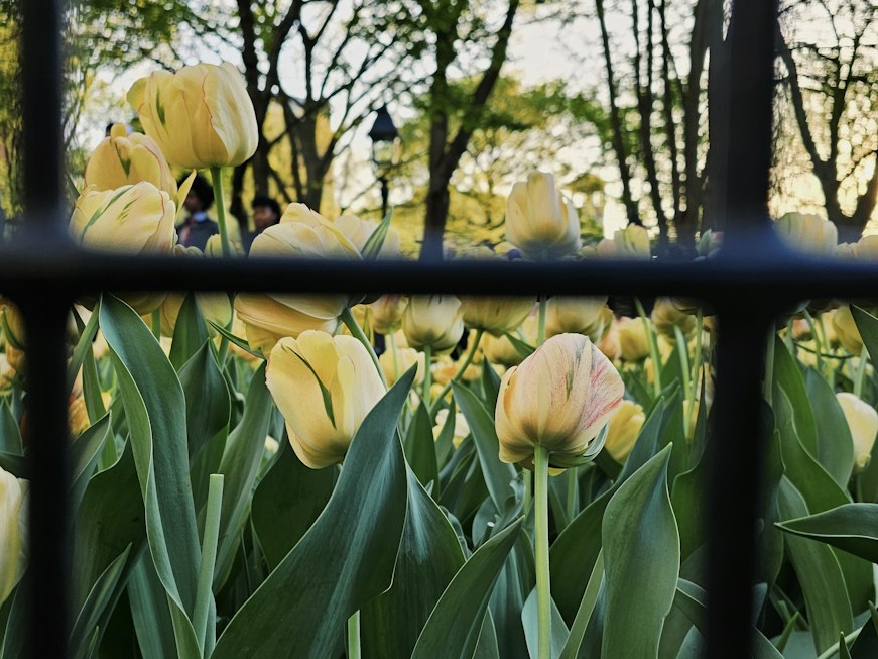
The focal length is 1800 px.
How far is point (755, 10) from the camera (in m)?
0.534
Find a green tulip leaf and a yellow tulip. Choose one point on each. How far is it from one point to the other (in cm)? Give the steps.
Green tulip leaf: at (283, 657), depth ≈ 74.4 cm
Yellow tulip: at (295, 306), depth ≈ 81.5 cm
Difference in the image plane ≈ 14.9 cm
Depth difference = 81.5 − 74.4 = 7.1 cm
Distance = √(difference in the image plane² + depth difference²) = √(14.9² + 7.1²) = 16.5 cm
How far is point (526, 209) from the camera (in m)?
1.177
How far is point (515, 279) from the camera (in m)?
0.533
